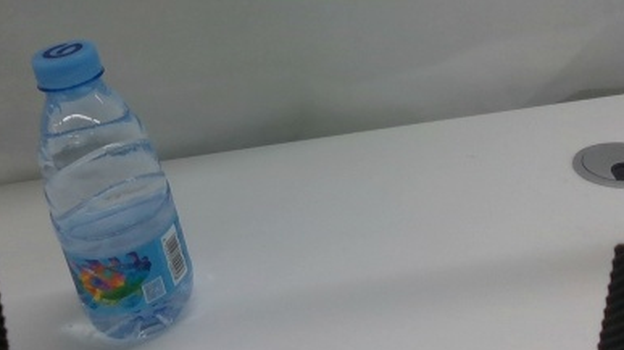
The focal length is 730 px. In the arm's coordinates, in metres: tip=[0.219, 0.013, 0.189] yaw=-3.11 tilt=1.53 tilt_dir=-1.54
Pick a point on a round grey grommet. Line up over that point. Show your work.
Round grey grommet: at (618, 160)
Spot straight below the gripper: below the image
Offset right in the image ≈ 0.200 m
Offset up in the image ≈ 0.349 m
Image right, in the arm's axes = (cos(yaw), sin(yaw)) = (cos(-3.11), sin(-3.11)) = (-1.000, -0.032)
Image up, in the arm's axes = (-sin(yaw), cos(yaw)) = (0.032, -1.000)
Move = offset right · image right + offset up · image up = 0.200 · (-1.000, -0.032) + 0.349 · (0.032, -1.000) = (-0.189, -0.355) m
Goal = tip + move = (0.219, 0.013) + (-0.189, -0.355) = (0.030, -0.342) m
Distance to move = √((-0.189)² + (-0.355)²) = 0.402 m
Lined up to begin with (within 0.02 m)? 0.402 ≥ 0.02, so no
